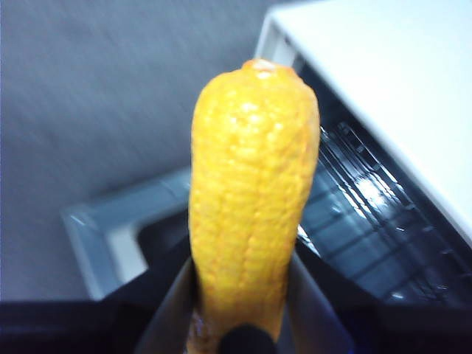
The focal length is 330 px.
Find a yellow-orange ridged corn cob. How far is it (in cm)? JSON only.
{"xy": [251, 200], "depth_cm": 8.5}
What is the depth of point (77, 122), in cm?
37.0
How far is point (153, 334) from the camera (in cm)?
7.6
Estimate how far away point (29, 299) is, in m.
0.272
